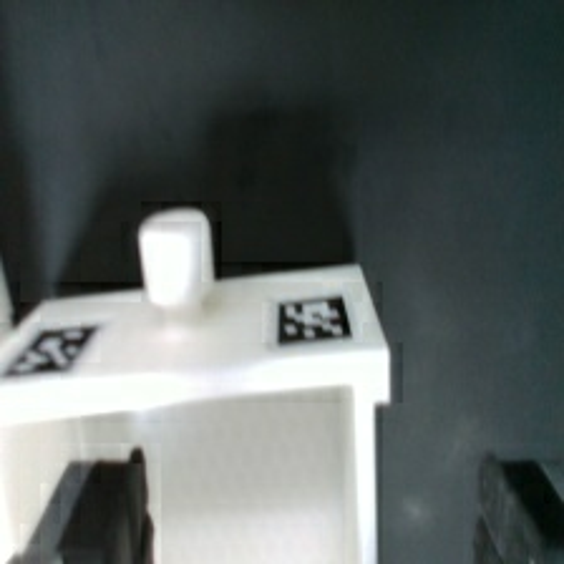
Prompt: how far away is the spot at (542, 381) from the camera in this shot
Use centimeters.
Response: 15.0 cm

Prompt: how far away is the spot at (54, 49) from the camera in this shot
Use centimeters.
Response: 13.1 cm

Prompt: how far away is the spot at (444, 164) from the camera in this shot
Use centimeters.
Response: 13.6 cm

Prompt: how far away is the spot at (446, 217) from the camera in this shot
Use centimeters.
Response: 13.9 cm

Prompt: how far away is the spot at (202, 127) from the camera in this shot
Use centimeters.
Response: 13.5 cm

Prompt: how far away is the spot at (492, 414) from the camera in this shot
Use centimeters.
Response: 15.3 cm

